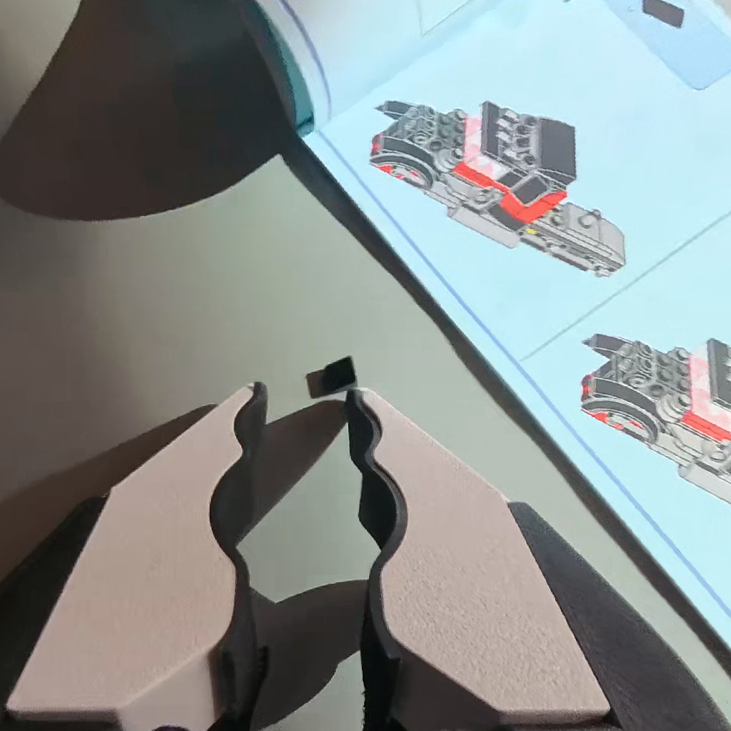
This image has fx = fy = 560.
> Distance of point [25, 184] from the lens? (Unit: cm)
About 18.1 cm
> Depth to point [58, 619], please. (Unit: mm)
About 65 mm
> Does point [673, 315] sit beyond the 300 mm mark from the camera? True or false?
False
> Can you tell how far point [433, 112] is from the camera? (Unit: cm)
About 18.8 cm
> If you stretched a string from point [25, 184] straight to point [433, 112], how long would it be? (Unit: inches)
About 5.2 in
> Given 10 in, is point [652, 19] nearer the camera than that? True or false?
True
